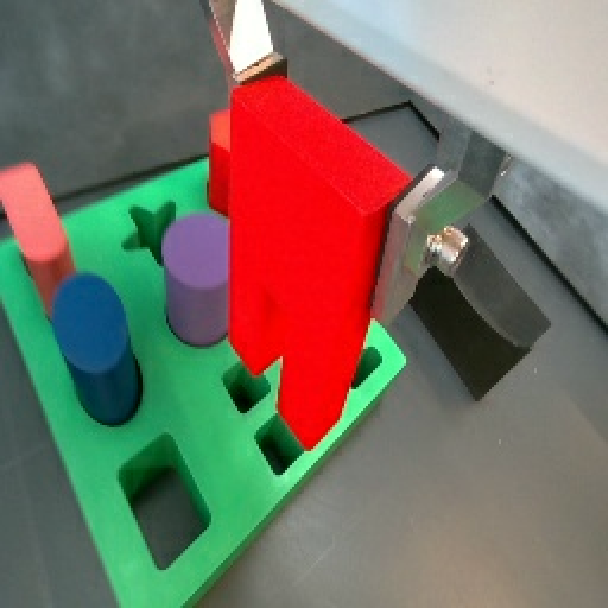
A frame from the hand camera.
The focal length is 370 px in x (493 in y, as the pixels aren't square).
viewer distance to the point at x=22, y=146:
33.4 centimetres
front-most of the point at x=58, y=264, the point at x=336, y=317:
the point at x=336, y=317
more distant of the point at x=502, y=267 / the point at x=176, y=575:
the point at x=502, y=267
distant one of the point at x=165, y=150, the point at x=295, y=53:
the point at x=295, y=53
line length the point at x=165, y=150 to the point at x=176, y=575:
32.1 centimetres
